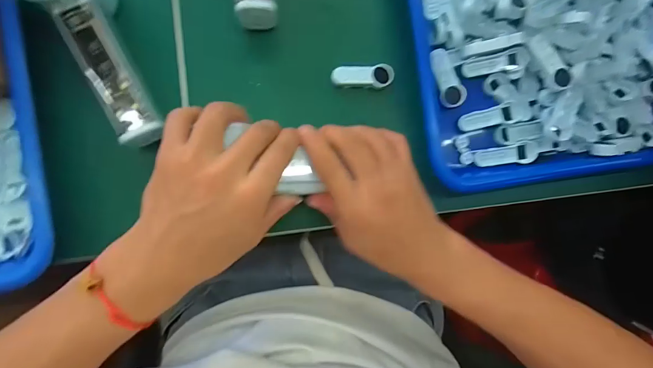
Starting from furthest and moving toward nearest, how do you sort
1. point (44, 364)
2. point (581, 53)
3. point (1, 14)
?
point (581, 53)
point (1, 14)
point (44, 364)

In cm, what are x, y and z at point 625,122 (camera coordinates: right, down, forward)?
(26.2, -5.4, 30.4)

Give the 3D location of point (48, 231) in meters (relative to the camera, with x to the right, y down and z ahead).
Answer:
(-0.192, 0.032, 0.239)

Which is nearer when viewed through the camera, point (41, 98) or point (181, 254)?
point (181, 254)

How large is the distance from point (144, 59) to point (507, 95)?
0.303m

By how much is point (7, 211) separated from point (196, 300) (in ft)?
0.597

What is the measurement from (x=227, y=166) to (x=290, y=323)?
0.180 metres

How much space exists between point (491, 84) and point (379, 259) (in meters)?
0.188

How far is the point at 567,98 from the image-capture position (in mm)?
285

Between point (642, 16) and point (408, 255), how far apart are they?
30.1 centimetres

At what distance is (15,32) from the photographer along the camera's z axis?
238 mm

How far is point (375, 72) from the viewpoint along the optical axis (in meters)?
0.292

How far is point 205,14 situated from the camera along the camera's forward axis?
286 mm

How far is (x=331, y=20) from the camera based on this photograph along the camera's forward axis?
0.993 feet

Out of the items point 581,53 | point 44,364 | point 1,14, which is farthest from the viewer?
point 581,53

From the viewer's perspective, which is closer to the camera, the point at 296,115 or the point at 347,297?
the point at 296,115

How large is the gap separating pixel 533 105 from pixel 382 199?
0.579 feet

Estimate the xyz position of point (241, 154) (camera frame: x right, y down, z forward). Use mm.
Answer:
(-51, -18, 210)

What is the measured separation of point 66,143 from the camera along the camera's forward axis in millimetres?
258

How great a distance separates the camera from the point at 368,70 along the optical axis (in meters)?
0.291

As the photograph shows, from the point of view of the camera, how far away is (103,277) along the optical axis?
0.195 m

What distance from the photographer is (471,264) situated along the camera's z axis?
25.2 centimetres

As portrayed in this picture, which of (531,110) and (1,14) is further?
(531,110)
